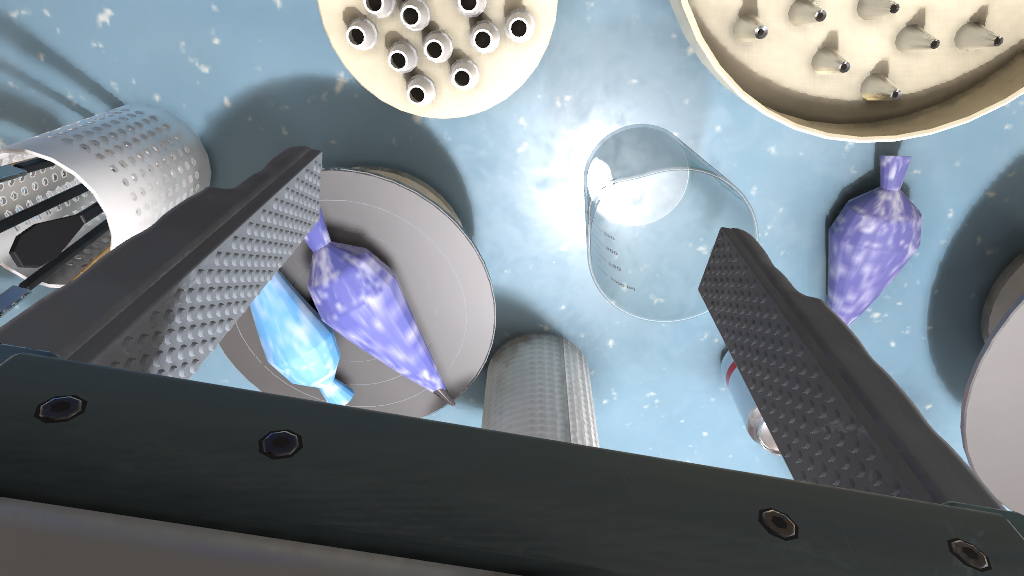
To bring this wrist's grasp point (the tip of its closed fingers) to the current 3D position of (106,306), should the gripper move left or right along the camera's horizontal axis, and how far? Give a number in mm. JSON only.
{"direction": "left", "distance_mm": 69}

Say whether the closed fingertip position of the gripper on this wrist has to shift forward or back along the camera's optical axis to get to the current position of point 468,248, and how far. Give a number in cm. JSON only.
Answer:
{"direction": "forward", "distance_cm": 29.9}

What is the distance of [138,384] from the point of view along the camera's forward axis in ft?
0.247

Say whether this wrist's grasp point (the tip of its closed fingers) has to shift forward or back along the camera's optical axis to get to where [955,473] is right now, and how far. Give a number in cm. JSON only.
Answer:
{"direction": "back", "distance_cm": 9.9}

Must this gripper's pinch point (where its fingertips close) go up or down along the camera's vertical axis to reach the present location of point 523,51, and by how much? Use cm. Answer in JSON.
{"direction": "up", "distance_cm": 14.9}

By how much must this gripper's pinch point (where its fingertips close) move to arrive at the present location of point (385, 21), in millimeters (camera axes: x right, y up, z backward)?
(-92, 168, -242)

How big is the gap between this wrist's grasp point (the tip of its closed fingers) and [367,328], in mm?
306

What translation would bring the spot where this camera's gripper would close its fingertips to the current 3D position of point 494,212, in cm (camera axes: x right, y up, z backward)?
(-1.9, 5.3, -41.2)

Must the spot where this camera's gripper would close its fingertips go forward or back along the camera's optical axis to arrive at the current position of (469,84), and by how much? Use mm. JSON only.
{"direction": "forward", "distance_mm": 239}

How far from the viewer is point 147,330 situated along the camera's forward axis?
10.8cm

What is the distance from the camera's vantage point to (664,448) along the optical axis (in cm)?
75.0

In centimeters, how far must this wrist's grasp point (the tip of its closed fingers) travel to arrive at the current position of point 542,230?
42.2

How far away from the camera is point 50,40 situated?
1.828 ft

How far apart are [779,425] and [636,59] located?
0.467 m

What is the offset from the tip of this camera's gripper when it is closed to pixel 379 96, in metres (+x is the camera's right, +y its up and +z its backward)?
(-0.101, 0.122, -0.266)

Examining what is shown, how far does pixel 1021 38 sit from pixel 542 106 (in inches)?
13.81

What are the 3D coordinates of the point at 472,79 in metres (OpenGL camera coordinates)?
(-0.028, 0.147, -0.447)

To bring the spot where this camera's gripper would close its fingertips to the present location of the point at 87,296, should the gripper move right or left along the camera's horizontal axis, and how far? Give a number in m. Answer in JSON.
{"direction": "left", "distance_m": 0.074}

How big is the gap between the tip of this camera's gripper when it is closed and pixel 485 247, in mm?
431

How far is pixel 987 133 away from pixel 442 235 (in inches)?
19.67
